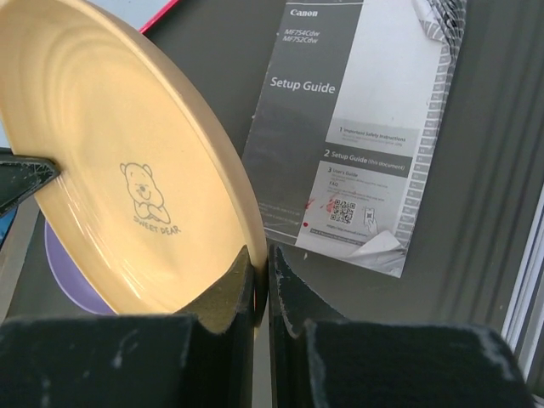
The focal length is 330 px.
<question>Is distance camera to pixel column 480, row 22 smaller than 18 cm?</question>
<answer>No.</answer>
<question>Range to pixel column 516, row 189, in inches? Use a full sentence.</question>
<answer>Looking through the camera, pixel column 516, row 189 is about 11 in away.</answer>
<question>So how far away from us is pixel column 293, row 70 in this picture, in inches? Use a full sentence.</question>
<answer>From the lens, pixel column 293, row 70 is about 14 in away.</answer>
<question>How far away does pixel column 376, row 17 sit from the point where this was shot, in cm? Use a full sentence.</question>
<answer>The estimated depth of pixel column 376, row 17 from the camera is 32 cm.</answer>
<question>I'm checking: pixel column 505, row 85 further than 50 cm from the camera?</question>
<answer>No.</answer>
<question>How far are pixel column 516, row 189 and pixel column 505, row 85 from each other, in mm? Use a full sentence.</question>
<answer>Pixel column 505, row 85 lies at a distance from pixel column 516, row 189 of about 90 mm.</answer>
